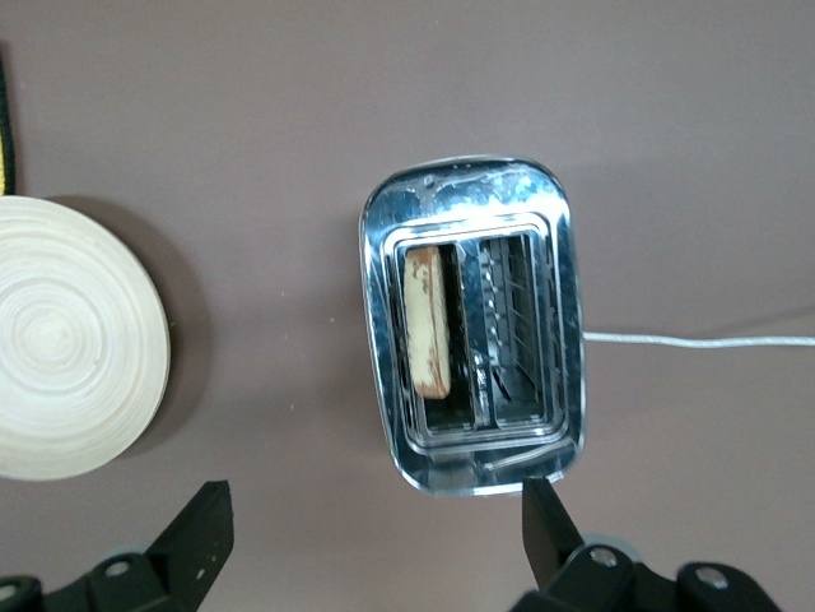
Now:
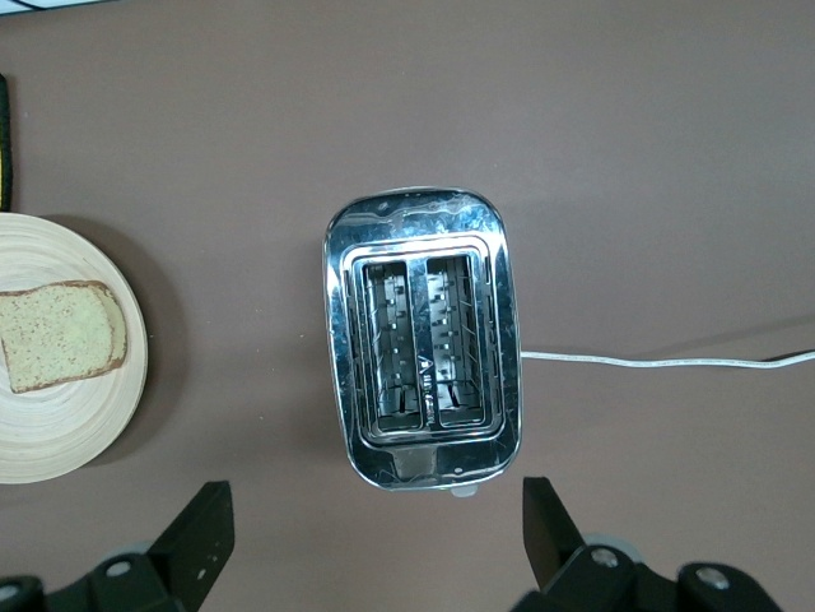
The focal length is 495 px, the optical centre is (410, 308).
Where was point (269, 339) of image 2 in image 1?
[297, 325]
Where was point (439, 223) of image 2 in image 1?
[493, 198]
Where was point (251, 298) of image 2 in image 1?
[276, 281]
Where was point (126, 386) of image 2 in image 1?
[149, 378]
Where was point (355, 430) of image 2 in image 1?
[401, 432]
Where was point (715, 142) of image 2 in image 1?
[798, 89]
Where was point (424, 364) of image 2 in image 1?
[477, 358]
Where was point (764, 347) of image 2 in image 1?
out of view
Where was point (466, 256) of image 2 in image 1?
[522, 235]
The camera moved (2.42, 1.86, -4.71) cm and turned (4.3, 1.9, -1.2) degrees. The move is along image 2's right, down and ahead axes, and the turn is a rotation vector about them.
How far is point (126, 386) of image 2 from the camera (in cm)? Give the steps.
In image 1: (149, 378)
Lens distortion: small
Without the rotation = (149, 378) rotated by (-4.3, -1.9, 1.2) degrees = (122, 412)
Disparity in y = 412 - 386 = 26 px
Pixels from centre = 412 - 308 = 104 px
Depth = (focal length * move down - pixels from centre * move ahead) / disparity = (495 * 1.86 - 104 * (-4.71)) / 26 = (920.7 - (-489.84)) / 26 = 1410.54 / 26 = 54.3 cm
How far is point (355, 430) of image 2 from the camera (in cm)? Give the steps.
In image 1: (401, 432)
Lens distortion: small
Without the rotation = (401, 432) rotated by (-4.3, -1.9, 1.2) degrees = (381, 472)
Disparity in y = 472 - 430 = 42 px
Pixels from centre = 472 - 308 = 164 px
Depth = (focal length * move down - pixels from centre * move ahead) / disparity = (495 * 1.86 - 164 * (-4.71)) / 42 = (920.7 - (-772.44)) / 42 = 1693.14 / 42 = 40.3 cm
